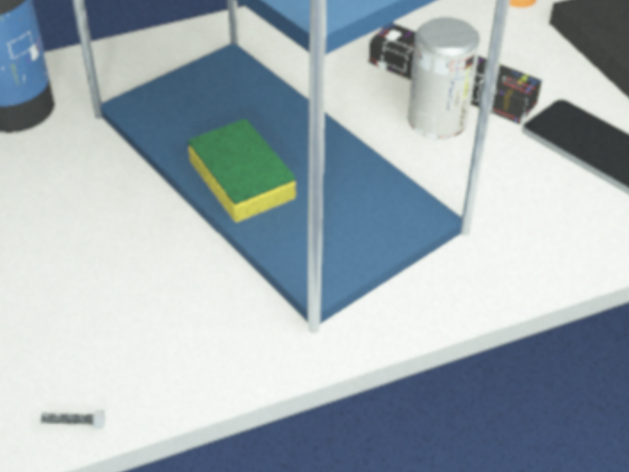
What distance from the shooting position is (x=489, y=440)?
1.785m

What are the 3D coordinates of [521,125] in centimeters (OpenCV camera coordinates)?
(22.9, -12.3, 108.3)

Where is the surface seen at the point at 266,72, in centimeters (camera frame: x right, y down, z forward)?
(-5.6, -19.2, 112.0)

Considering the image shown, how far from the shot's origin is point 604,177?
101.8 cm

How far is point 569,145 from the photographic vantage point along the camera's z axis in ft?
3.442

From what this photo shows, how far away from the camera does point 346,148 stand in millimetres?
1029

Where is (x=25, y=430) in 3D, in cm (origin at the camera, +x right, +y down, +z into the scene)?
(-24.2, 16.3, 81.0)

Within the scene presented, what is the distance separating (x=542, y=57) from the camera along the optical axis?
1169mm

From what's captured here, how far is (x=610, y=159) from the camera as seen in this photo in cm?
103.4

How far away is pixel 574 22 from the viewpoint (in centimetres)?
116.5

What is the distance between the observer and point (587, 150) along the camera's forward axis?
1.044m

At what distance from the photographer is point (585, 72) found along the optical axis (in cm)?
115.1
